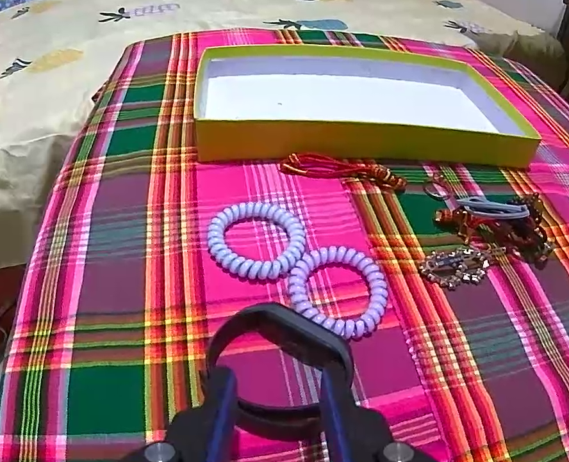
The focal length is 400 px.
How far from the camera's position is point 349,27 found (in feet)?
2.450

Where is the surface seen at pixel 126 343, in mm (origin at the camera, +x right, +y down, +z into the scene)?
(-75, 52, 170)

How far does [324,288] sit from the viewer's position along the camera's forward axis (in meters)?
0.202

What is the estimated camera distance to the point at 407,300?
0.652 ft

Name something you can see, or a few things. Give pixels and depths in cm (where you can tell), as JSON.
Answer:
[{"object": "yellow-green box", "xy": [366, 147], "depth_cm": 27.2}, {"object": "black band", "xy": [282, 342]}, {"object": "plaid cloth", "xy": [129, 349], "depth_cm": 16.8}]

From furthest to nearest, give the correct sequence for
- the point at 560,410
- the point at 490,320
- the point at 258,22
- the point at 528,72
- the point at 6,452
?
the point at 258,22, the point at 528,72, the point at 490,320, the point at 560,410, the point at 6,452

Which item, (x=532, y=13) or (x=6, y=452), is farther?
(x=532, y=13)

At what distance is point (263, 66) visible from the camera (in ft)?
1.197

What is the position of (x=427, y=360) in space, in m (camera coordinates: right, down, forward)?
(0.070, 0.061, 0.174)

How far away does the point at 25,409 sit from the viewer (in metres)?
0.138

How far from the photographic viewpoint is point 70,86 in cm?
51.1

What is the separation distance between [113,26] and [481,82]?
2.470 ft

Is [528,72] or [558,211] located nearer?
[558,211]

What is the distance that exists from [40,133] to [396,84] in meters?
0.440

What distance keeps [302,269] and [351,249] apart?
0.101ft

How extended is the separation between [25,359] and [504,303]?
0.857 feet

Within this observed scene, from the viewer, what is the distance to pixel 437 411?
15.6 cm

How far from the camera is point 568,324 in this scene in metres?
0.193
